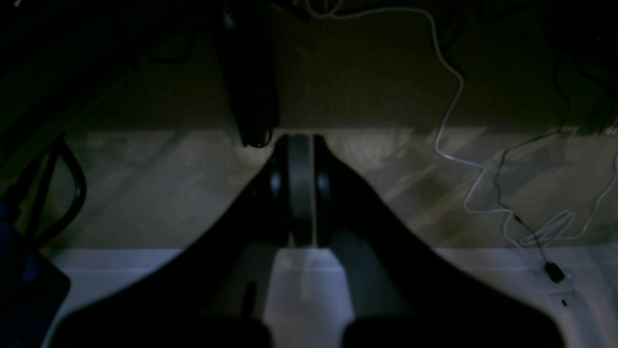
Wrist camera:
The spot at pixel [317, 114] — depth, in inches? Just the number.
27.6
